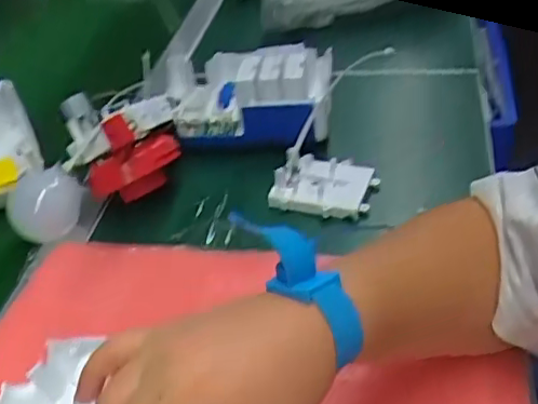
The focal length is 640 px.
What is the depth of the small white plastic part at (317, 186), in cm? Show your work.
Edges: (274, 170), (376, 189)
Real size ≈ 8.9 cm
Size in pixels = √((376 - 274)² + (189 - 170)²) = 104 px
Distance = focal length · real size / size in pixels = 640 · 8.9 / 104 = 54.8 cm
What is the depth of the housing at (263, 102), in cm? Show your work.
Edges: (176, 114), (329, 110)
Real size ≈ 14.6 cm
Size in pixels = √((329 - 176)² + (114 - 110)²) = 153 px
Distance = focal length · real size / size in pixels = 640 · 14.6 / 153 = 61.1 cm
